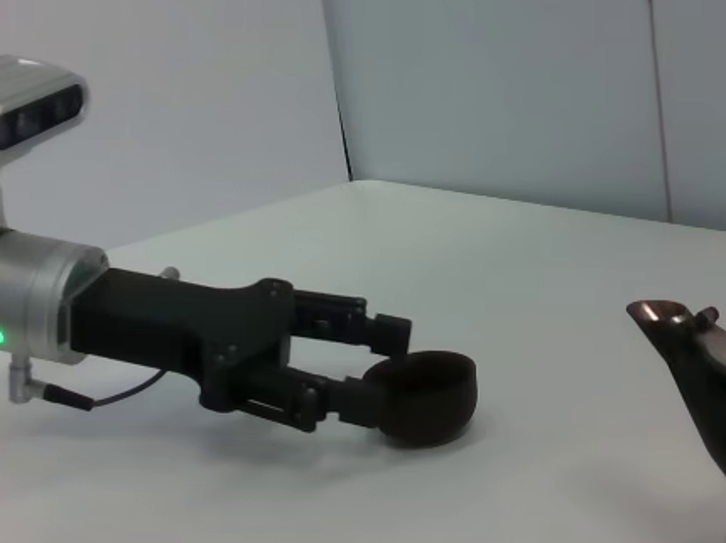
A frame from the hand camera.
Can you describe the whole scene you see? A silver and black robot arm with a two-finger gripper comes in from the left, its fingers at a small dark round cup on a white table. At the right edge is part of a dark object with a shiny, brownish open tip. Plain pale panels stand behind the table.
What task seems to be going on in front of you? A robot arm seems to be gripping or reaching for a small dark cup on the table.
What distance is the teacup located at (424, 397) from the camera at? Answer in cm. 44 centimeters
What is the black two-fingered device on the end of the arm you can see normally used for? It is used for grasping and holding objects.
camera to point (509, 78) distance pls
Answer in cm. 81 centimeters
